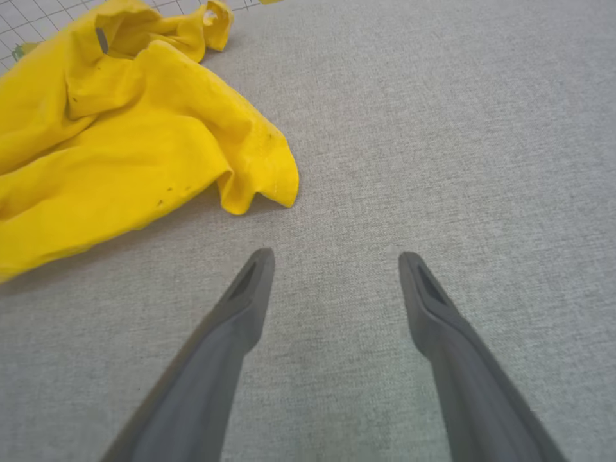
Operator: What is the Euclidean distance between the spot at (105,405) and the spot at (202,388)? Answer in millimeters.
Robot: About 111 mm apart.
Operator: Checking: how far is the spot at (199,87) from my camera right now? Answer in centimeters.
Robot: Estimated at 18.5 cm.
